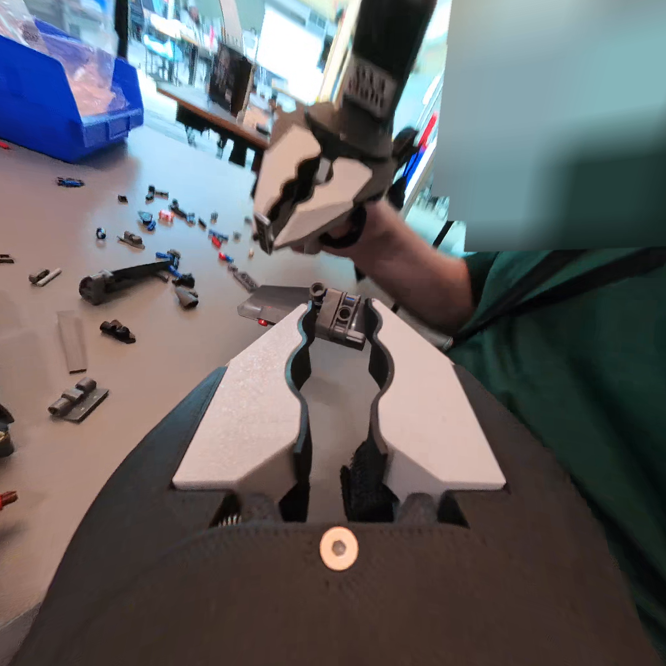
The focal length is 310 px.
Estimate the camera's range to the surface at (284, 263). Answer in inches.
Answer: 16.3 inches
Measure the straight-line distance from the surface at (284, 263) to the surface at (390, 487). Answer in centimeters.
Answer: 37.5 centimeters
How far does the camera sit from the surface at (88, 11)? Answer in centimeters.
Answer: 42.8 centimeters
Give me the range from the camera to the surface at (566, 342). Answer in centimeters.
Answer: 21.4 centimeters
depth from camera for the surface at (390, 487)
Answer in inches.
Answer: 2.9 inches
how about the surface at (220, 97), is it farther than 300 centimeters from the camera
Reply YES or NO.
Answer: NO
